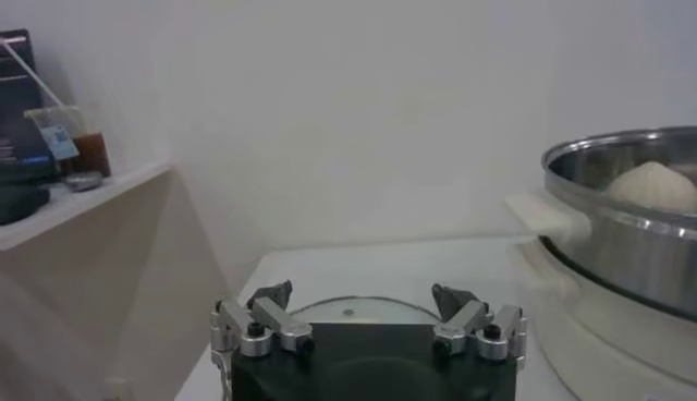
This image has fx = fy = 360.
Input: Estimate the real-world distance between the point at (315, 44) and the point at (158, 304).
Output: 0.661 m
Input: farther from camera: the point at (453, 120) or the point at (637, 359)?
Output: The point at (453, 120)
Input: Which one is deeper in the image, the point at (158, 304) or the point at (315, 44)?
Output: The point at (158, 304)
